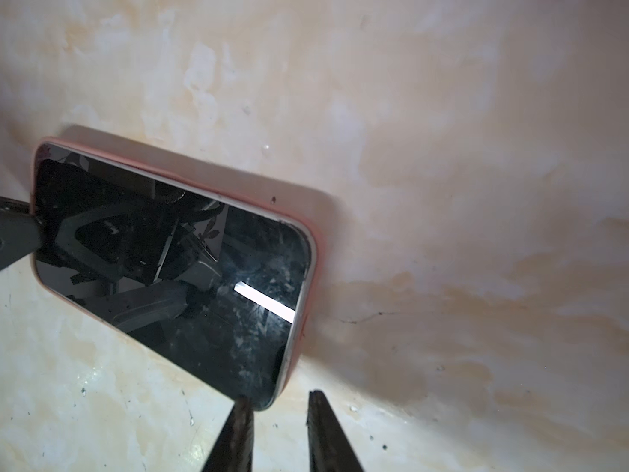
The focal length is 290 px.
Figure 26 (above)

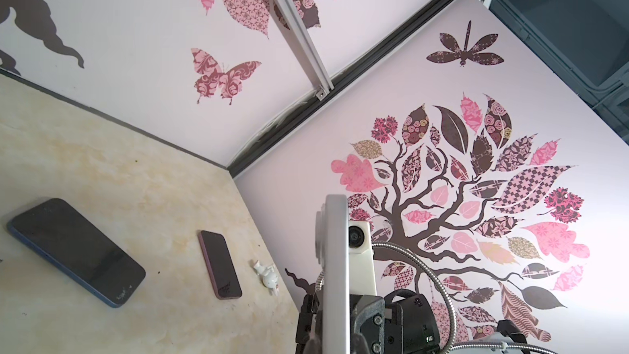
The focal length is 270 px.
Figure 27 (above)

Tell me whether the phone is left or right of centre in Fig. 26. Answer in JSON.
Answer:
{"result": "left"}
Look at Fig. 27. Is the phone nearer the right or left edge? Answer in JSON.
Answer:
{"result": "left"}
